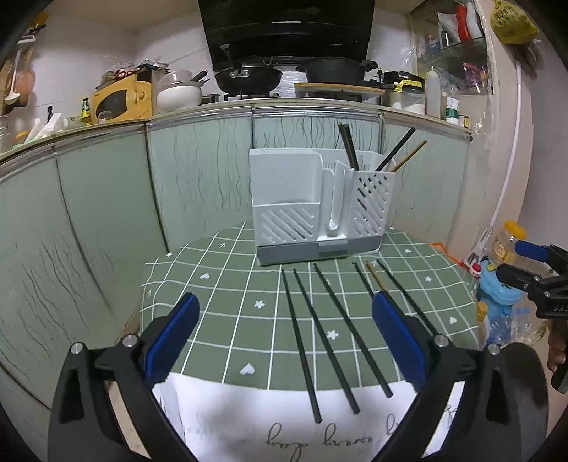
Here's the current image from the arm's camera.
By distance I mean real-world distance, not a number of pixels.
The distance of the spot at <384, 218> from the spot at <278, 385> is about 31.8cm.
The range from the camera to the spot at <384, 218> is 36.6cm.
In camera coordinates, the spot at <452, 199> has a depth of 73.1cm.
